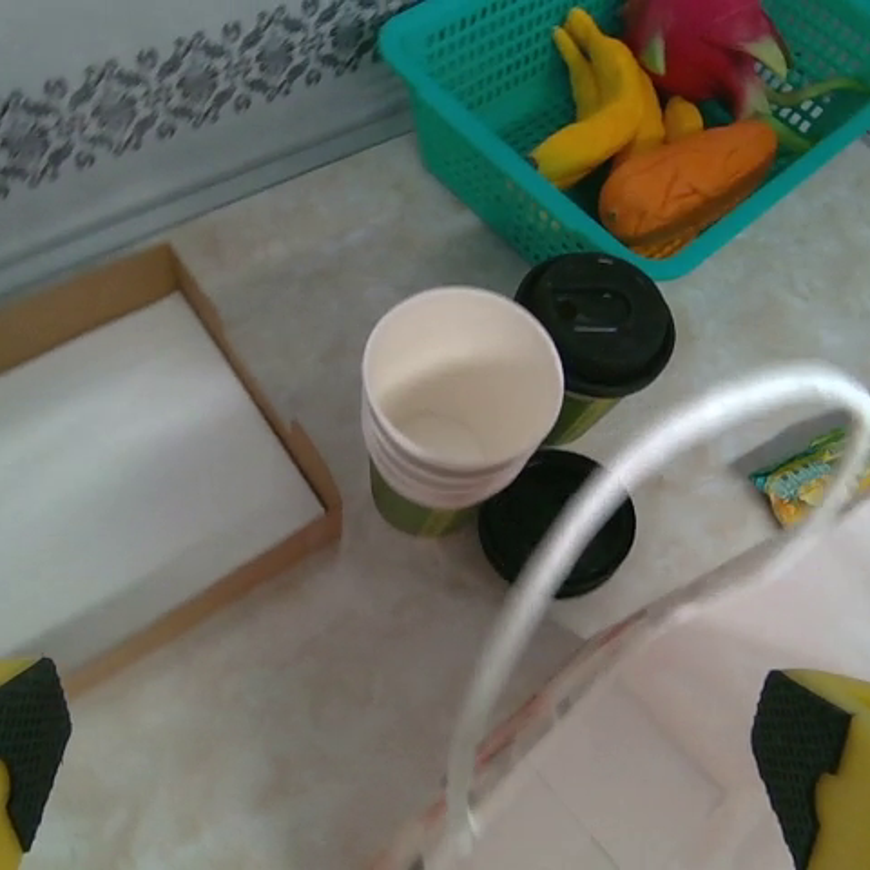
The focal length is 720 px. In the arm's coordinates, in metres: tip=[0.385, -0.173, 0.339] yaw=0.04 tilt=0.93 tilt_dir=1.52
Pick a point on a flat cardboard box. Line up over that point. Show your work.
Flat cardboard box: pixel (73, 472)
Spot straight below the gripper: (338, 778)
Error right in the picture: about -0.167 m
Error up in the picture: about 0.164 m
Picture right, in the arm's axes = (cos(yaw), sin(yaw)) = (cos(0.04), sin(0.04)) = (0.999, 0.040)
Picture up, in the arm's axes = (-sin(yaw), cos(yaw)) = (-0.040, 0.999)
Move = error right * picture right + error up * picture up = -0.167 * (0.999, 0.040) + 0.164 * (-0.040, 0.999) = (-0.173, 0.157) m
Target = tip + move = (0.385, -0.173) + (-0.173, 0.157) = (0.212, -0.016) m
Length of the move = sqrt((-0.173)^2 + 0.157^2) = 0.234 m
Lined up already (within 0.02 m)? 0.234 >= 0.02, so no
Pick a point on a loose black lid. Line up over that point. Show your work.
Loose black lid: pixel (521, 512)
Spot straight below the gripper: (338, 778)
Error right in the picture: about 0.101 m
Error up in the picture: about 0.144 m
Picture right, in the arm's axes = (cos(yaw), sin(yaw)) = (cos(0.04), sin(0.04)) = (0.999, 0.040)
Picture up, in the arm's axes = (-sin(yaw), cos(yaw)) = (-0.040, 0.999)
Move = error right * picture right + error up * picture up = 0.101 * (0.999, 0.040) + 0.144 * (-0.040, 0.999) = (0.095, 0.148) m
Target = tip + move = (0.385, -0.173) + (0.095, 0.148) = (0.480, -0.025) m
Length of the move = sqrt(0.095^2 + 0.148^2) = 0.176 m
Lined up already (within 0.02 m)? 0.176 >= 0.02, so no
